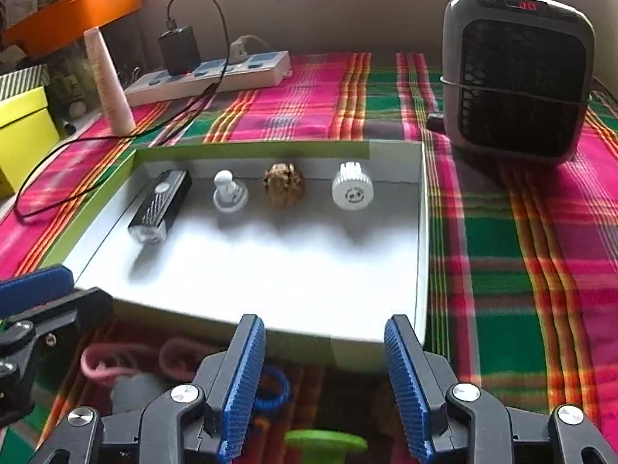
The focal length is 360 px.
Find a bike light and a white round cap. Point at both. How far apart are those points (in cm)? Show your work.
Bike light: at (160, 206), depth ≈ 23.7 cm
White round cap: at (352, 190), depth ≈ 22.7 cm
Offset across the image ≈ 13.3 cm
Depth offset = 23.7 - 22.7 = 1.0 cm
Straight-line distance = sqrt(offset across the image^2 + depth offset^2) = sqrt(13.3^2 + 1.0^2) = 13.3 cm
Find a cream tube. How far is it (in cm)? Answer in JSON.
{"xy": [109, 83], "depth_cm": 35.0}
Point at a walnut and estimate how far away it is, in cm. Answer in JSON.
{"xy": [284, 185], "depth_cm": 23.4}
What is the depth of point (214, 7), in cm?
53.3
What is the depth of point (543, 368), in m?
0.15
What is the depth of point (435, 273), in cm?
19.8
